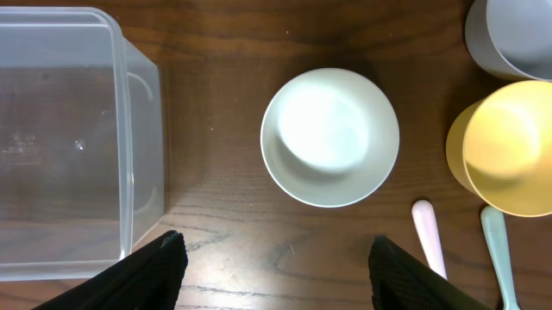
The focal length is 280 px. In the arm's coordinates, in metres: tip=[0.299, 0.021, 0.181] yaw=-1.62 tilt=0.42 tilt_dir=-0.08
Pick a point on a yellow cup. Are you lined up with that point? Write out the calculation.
Yellow cup: pixel (498, 139)
Going straight down, the gripper lands at: (272, 185)
Offset right in the image ≈ 0.233 m
Offset up in the image ≈ 0.050 m
Image right, in the arm's axes = (cos(yaw), sin(yaw)) = (cos(-1.62), sin(-1.62)) = (-0.049, -0.999)
Image up, in the arm's axes = (-sin(yaw), cos(yaw)) = (0.999, -0.049)
Move = offset right × image right + offset up × image up = 0.233 × (-0.049, -0.999) + 0.050 × (0.999, -0.049) = (0.039, -0.235) m
New position = tip + move = (0.299, 0.021) + (0.039, -0.235) = (0.338, -0.214) m
Length of the move = √(0.039² + (-0.235)²) = 0.238 m
Lined up (within 0.02 m)? 0.238 ≥ 0.02, so no
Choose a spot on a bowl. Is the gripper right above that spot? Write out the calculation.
Bowl: pixel (330, 126)
Going straight down, the gripper lands at: (272, 185)
Offset right in the image ≈ 0.059 m
Offset up in the image ≈ 0.062 m
Image right, in the arm's axes = (cos(yaw), sin(yaw)) = (cos(-1.62), sin(-1.62)) = (-0.049, -0.999)
Image up, in the arm's axes = (-sin(yaw), cos(yaw)) = (0.999, -0.049)
Move = offset right × image right + offset up × image up = 0.059 × (-0.049, -0.999) + 0.062 × (0.999, -0.049) = (0.059, -0.062) m
New position = tip + move = (0.299, 0.021) + (0.059, -0.062) = (0.358, -0.041) m
Length of the move = √(0.059² + (-0.062)²) = 0.086 m
Lined up (within 0.02 m)? 0.086 ≥ 0.02, so no
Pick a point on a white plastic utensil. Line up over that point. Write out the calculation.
White plastic utensil: pixel (423, 207)
Going straight down, the gripper lands at: (272, 185)
Offset right in the image ≈ 0.154 m
Offset up in the image ≈ -0.021 m
Image right, in the arm's axes = (cos(yaw), sin(yaw)) = (cos(-1.62), sin(-1.62)) = (-0.049, -0.999)
Image up, in the arm's axes = (-sin(yaw), cos(yaw)) = (0.999, -0.049)
Move = offset right × image right + offset up × image up = 0.154 × (-0.049, -0.999) + (-0.021) × (0.999, -0.049) = (-0.029, -0.153) m
New position = tip + move = (0.299, 0.021) + (-0.029, -0.153) = (0.270, -0.132) m
Length of the move = √((-0.029)² + (-0.153)²) = 0.156 m
Lined up already (within 0.02 m)? 0.156 ≥ 0.02, so no
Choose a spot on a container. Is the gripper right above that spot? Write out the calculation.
Container: pixel (81, 133)
Going straight down, the gripper lands at: (272, 185)
Offset right in the image ≈ -0.198 m
Offset up in the image ≈ 0.053 m
Image right, in the arm's axes = (cos(yaw), sin(yaw)) = (cos(-1.62), sin(-1.62)) = (-0.049, -0.999)
Image up, in the arm's axes = (-sin(yaw), cos(yaw)) = (0.999, -0.049)
Move = offset right × image right + offset up × image up = -0.198 × (-0.049, -0.999) + 0.053 × (0.999, -0.049) = (0.063, 0.195) m
New position = tip + move = (0.299, 0.021) + (0.063, 0.195) = (0.362, 0.216) m
Length of the move = √(0.063² + 0.195²) = 0.205 m
Lined up (within 0.02 m)? 0.205 ≥ 0.02, so no
